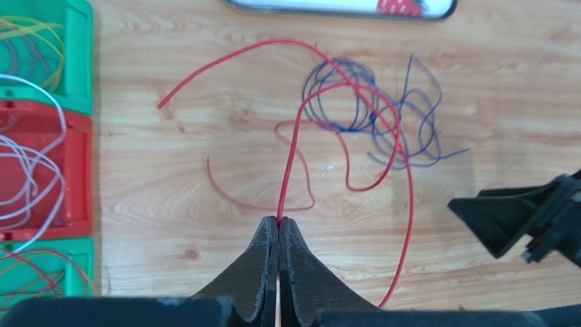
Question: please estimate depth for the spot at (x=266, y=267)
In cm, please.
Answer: Depth: 9.4 cm.

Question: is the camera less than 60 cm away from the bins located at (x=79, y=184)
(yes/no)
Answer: Yes.

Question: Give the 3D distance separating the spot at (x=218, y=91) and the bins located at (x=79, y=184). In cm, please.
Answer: They're about 18.6 cm apart.

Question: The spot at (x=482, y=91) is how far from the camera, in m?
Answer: About 0.582 m from the camera.

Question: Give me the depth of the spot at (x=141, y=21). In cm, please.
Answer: 44.8 cm or so.

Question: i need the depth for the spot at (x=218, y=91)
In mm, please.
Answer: I'd estimate 463 mm.

